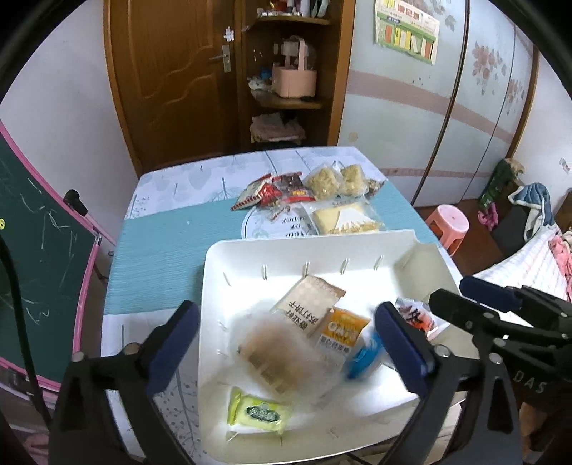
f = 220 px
Question: Can you tell how far the spot at pixel (237,140) is from the camera in centimeters? Format: JSON
Answer: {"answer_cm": 141.9}

Question: Tell me the distance between the spot at pixel (236,62) and the white bin at pixel (321,247). Report lengths in centimeters. Format: JSON
Answer: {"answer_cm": 133.5}

Question: How much further from the camera does the spot at pixel (236,62) appear to be than the white bin at pixel (321,247) in centimeters? Format: JSON
Answer: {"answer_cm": 68.9}

Question: Which would the camera see as farther away: the spot at pixel (151,173) or the spot at pixel (262,274)? Format: JSON
Answer: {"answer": "spot at pixel (151,173)"}

Question: Measure the straight-line distance from the spot at pixel (177,192) to the spot at pixel (151,173). Report lengths in centimeters. Format: JSON
Answer: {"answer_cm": 15.7}

Question: How far are the spot at pixel (359,275) and the spot at pixel (435,267) from each other in centimeters? Format: JSON
Answer: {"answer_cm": 12.0}

